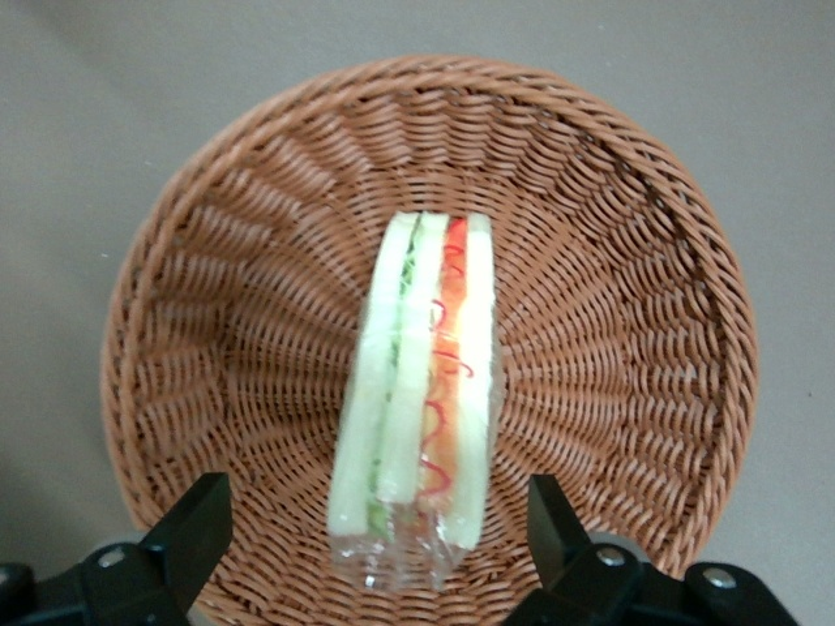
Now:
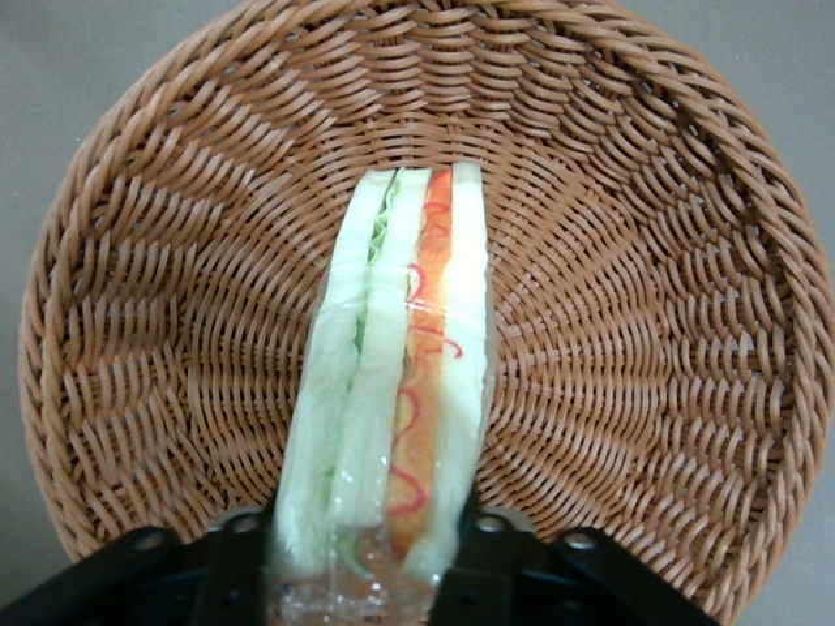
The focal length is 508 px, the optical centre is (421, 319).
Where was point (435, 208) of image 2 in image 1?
[452, 250]
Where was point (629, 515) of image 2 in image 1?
[590, 508]
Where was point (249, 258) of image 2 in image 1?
[290, 275]
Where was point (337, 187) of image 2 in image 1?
[368, 221]
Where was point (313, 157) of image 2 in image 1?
[350, 194]
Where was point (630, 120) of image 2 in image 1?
[611, 189]
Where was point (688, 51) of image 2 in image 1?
[658, 144]
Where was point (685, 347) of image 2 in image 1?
[644, 372]
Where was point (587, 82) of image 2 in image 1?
[579, 157]
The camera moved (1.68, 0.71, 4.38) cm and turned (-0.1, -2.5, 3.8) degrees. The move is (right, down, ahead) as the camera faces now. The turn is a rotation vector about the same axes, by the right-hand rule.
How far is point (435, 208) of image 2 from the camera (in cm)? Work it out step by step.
Same point in image 1: (452, 250)
Lens distortion: small
Without the rotation = (452, 250) rotated by (0.1, 2.5, -3.8) degrees = (470, 246)
Shift in y = 246 − 208 = 38 px
Pixels from centre = 246 − 319 = -73 px
Depth = (focal length × move down − pixels from centre × move ahead) ÷ shift = (508 × 0.71 − (-73) × 4.38) ÷ 38 = (360.68 − (-319.74)) ÷ 38 = 680.42 ÷ 38 = 17.9 cm
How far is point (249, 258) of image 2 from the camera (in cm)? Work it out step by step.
Same point in image 1: (290, 275)
Lens distortion: small
Without the rotation = (290, 275) rotated by (0.1, 2.5, -3.8) degrees = (311, 283)
Shift in x = 311 − 249 = 62 px
Pixels from centre = 311 − 421 = -110 px
Depth = (focal length × move right − pixels from centre × move ahead) ÷ shift = (508 × 1.68 − (-110) × 4.38) ÷ 62 = (853.44 − (-481.8)) ÷ 62 = 1335.24 ÷ 62 = 21.5 cm
